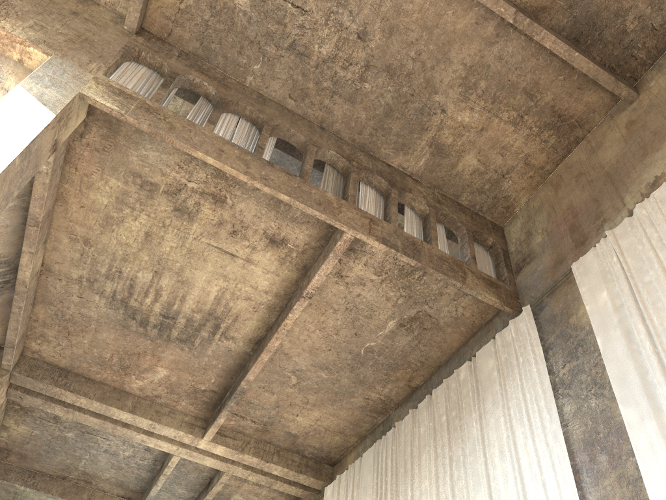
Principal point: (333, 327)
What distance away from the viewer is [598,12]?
9304mm

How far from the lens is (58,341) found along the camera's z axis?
12.7 m

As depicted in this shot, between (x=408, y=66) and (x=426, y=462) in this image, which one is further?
(x=426, y=462)

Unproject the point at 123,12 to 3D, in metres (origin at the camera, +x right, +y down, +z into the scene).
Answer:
(-3.63, -5.43, 9.88)

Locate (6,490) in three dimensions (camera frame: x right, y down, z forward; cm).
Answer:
(-1022, 510, 1787)

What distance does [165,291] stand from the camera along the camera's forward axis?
11383 millimetres

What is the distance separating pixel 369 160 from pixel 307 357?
4282mm

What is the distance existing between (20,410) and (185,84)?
31.7 ft

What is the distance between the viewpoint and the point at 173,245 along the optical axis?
10.6 meters

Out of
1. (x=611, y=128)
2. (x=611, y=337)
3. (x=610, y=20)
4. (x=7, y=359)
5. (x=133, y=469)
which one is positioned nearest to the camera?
(x=611, y=337)

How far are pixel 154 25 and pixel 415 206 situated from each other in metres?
5.70

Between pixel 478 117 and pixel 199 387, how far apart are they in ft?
27.5

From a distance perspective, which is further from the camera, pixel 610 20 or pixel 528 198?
pixel 528 198

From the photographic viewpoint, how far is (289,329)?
436 inches

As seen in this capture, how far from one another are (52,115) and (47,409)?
8.40 meters

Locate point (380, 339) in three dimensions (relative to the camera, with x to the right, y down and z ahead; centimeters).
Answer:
(99, 25, 1185)

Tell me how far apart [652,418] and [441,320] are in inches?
197

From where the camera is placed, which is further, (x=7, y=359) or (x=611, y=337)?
(x=7, y=359)

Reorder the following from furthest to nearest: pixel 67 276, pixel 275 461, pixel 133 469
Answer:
pixel 133 469, pixel 275 461, pixel 67 276

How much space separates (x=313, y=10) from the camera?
31.6 ft

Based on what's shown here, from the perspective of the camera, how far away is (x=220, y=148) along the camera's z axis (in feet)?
29.1

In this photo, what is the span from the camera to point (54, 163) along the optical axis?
902 centimetres

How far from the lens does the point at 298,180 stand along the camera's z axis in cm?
943
